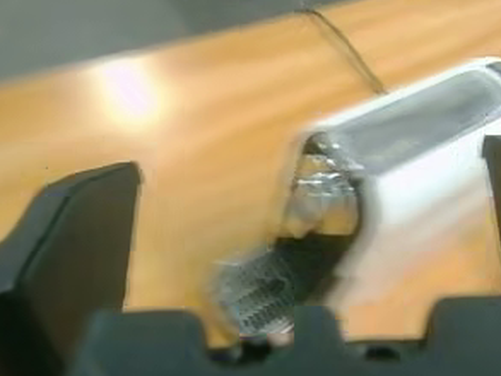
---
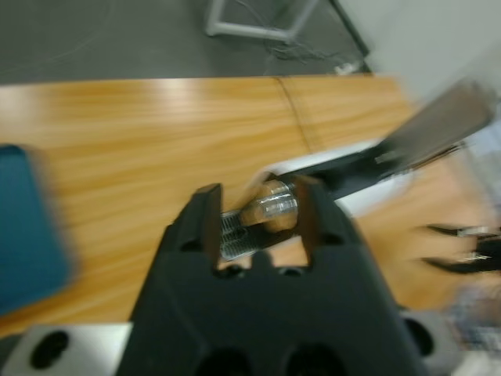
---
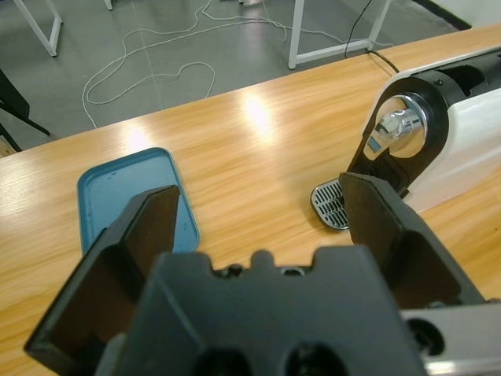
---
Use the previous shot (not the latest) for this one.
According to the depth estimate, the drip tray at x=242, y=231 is 42 cm from the camera.
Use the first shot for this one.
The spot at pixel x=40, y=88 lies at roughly 60 cm from the camera.
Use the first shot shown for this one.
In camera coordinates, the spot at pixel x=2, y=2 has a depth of 175 cm.
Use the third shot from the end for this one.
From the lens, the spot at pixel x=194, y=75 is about 65 cm away.
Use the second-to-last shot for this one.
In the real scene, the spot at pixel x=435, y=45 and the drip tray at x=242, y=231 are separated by 236 cm, point to point.
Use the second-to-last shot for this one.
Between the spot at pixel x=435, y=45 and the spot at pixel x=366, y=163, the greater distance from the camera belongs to the spot at pixel x=435, y=45.
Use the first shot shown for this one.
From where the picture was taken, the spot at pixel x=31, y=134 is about 57 cm away.
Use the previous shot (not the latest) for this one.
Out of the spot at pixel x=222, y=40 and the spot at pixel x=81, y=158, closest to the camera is the spot at pixel x=81, y=158.
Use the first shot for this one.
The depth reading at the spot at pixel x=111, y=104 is 61 cm.
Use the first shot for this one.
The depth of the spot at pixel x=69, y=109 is 59 cm.
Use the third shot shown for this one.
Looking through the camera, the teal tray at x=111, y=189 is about 42 cm away.
